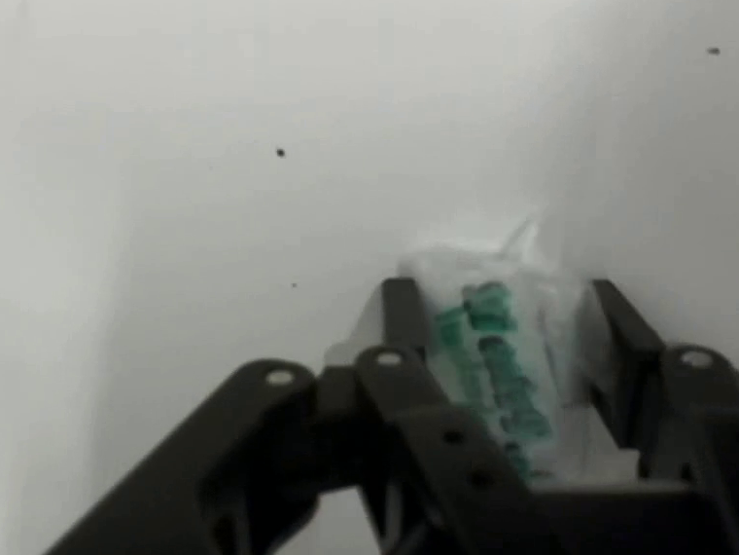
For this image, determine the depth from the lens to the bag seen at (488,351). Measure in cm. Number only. 15.7
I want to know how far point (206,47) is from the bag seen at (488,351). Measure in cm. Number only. 8.7
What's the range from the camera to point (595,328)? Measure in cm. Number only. 15.4
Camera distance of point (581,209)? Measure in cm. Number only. 15.9
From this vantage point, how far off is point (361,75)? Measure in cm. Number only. 14.8
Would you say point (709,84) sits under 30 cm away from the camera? Yes
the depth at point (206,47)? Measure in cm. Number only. 14.6
